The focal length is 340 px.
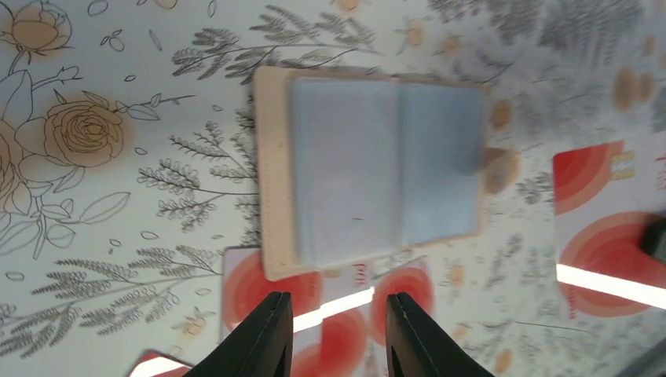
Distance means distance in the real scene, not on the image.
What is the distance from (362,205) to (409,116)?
0.059 m

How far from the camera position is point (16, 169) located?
0.414ft

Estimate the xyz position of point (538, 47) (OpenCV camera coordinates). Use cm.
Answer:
(15.4, -10.6, 25.4)

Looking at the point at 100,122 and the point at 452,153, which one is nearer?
the point at 100,122

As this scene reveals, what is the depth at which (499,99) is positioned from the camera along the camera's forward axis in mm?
241

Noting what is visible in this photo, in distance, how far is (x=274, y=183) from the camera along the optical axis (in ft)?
0.543

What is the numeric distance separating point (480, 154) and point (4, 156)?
9.55 inches

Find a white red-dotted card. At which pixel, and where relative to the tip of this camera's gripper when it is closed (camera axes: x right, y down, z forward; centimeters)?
[253, 288], offset (-4.3, 1.7, 7.7)

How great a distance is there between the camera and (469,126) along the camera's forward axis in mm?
218

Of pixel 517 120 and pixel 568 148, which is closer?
pixel 517 120

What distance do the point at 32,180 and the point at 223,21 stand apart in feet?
0.329

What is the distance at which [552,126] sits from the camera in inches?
10.76

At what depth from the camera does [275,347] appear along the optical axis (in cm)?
7.8

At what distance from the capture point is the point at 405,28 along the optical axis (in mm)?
198

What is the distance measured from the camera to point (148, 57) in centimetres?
14.1

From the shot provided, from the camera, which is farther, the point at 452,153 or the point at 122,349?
the point at 452,153

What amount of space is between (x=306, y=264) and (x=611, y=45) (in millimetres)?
331

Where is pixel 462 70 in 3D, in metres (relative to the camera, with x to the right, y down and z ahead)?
(0.084, -0.077, 0.222)
